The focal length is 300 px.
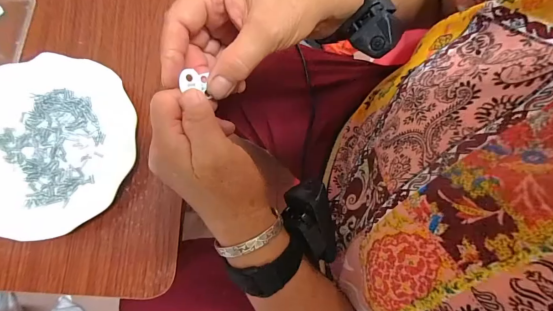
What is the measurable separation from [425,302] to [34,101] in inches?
15.37

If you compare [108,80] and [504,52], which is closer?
[504,52]

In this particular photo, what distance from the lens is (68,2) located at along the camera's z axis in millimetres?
345

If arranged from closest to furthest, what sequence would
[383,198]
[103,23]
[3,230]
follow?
[383,198] → [3,230] → [103,23]

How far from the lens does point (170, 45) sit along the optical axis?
0.195 m

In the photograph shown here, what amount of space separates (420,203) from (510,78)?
0.084 meters

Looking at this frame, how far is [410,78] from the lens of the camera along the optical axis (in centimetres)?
23.2

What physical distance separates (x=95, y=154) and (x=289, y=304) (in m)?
0.239

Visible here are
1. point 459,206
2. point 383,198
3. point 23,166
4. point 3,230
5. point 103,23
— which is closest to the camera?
point 459,206

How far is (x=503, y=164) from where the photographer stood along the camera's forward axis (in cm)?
17.1

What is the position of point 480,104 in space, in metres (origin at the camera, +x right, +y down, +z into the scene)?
(0.120, -0.030, 0.188)

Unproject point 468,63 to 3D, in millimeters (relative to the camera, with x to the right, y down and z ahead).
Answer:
(122, -59, 202)

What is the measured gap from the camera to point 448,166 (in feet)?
0.620

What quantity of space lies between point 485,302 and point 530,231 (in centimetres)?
4.1

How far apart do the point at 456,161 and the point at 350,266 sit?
0.124 metres

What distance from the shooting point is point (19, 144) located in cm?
30.0

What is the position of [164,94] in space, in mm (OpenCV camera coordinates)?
(-77, -42, 205)

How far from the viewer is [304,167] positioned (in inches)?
17.82

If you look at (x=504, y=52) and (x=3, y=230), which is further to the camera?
(x=3, y=230)

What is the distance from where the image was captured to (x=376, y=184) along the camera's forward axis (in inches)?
9.30

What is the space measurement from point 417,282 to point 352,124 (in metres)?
0.173

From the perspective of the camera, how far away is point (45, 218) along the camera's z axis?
0.274 m

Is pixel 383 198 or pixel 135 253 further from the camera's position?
pixel 135 253
